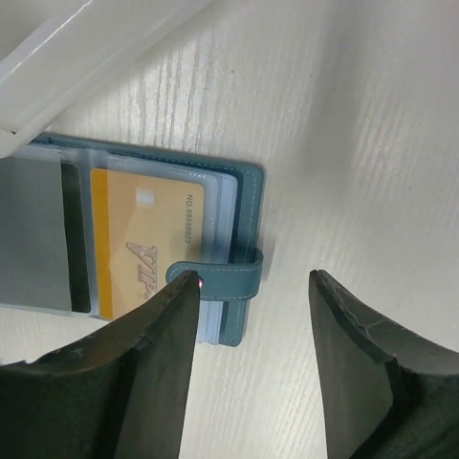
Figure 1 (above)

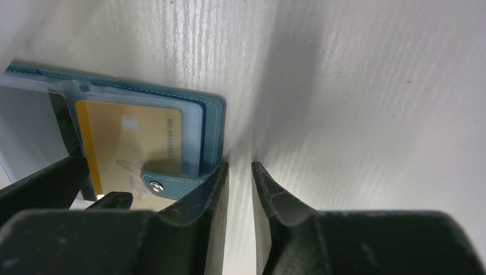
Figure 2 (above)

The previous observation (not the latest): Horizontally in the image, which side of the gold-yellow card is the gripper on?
Right
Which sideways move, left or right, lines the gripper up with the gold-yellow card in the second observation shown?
Left
